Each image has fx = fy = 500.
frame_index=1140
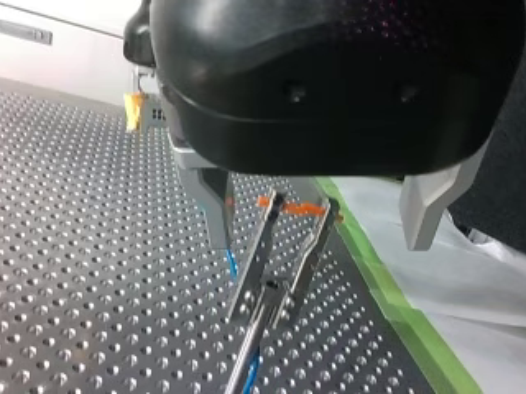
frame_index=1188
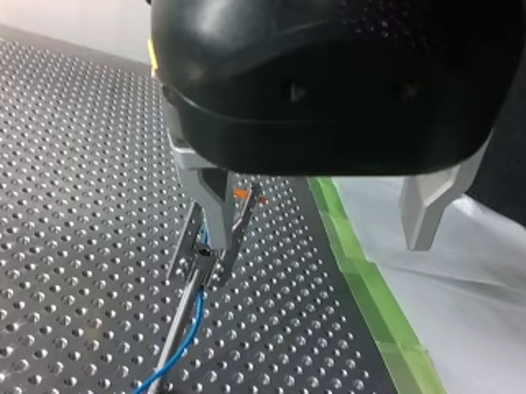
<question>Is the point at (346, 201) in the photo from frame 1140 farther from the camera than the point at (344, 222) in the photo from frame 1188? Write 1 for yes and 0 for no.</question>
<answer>1</answer>
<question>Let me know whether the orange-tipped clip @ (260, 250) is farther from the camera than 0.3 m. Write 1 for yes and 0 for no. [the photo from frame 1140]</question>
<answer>0</answer>
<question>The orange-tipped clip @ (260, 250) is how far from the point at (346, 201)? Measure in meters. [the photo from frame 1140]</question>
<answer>0.544</answer>
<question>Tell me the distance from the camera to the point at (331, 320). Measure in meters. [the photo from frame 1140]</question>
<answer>0.432</answer>
